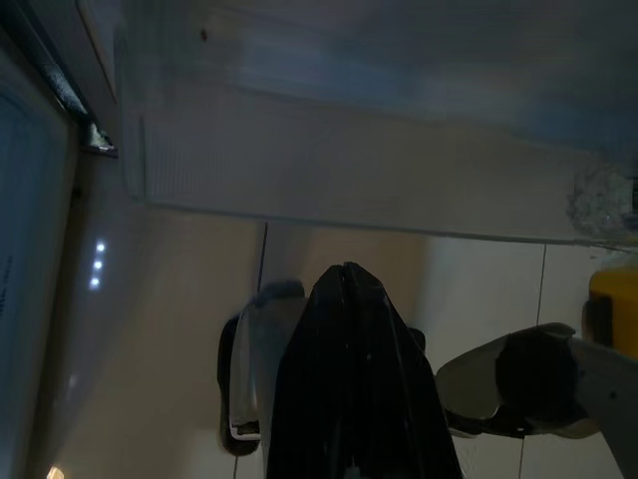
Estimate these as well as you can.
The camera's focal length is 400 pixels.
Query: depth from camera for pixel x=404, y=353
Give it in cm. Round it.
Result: 7 cm.
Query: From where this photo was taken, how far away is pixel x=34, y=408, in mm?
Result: 525 mm.
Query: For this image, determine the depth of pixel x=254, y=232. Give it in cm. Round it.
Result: 66 cm.
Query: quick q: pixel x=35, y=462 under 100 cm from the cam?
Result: Yep.
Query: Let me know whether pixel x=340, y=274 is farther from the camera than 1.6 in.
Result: Yep.
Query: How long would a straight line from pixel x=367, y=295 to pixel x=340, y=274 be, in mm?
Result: 13 mm.
